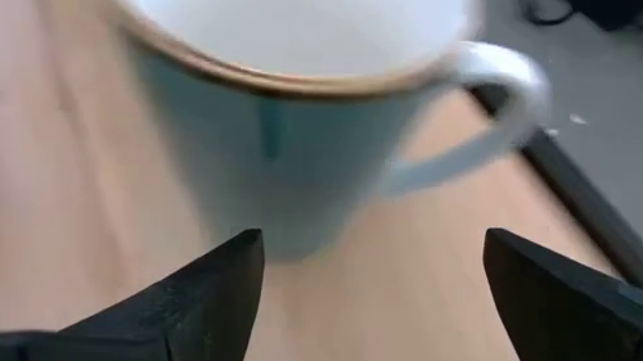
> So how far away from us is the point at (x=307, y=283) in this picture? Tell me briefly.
Roughly 33.0 cm from the viewpoint.
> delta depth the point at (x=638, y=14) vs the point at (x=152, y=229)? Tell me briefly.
By about 166.0 cm.
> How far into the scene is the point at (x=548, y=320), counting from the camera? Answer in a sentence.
It's roughly 7.9 cm from the lens.
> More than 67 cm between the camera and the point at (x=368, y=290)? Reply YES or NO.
NO
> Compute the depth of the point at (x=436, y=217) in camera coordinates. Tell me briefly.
Depth: 37.7 cm.
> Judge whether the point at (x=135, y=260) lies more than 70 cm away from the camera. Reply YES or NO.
NO
